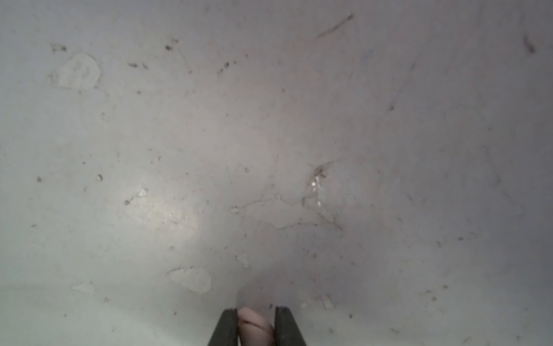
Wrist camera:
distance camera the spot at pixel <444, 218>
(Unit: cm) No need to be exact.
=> Approximately 10 centimetres.
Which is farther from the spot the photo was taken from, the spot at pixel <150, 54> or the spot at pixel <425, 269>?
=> The spot at pixel <425, 269>.
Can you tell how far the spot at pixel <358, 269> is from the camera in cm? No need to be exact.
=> Approximately 10 centimetres.
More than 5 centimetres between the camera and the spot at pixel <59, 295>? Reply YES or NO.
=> YES.
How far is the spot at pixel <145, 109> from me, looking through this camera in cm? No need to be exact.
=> Approximately 9 centimetres.
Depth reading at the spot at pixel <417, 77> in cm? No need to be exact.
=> Approximately 9 centimetres.
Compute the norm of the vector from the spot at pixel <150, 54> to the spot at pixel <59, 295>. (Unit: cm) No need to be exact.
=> Approximately 10 centimetres.
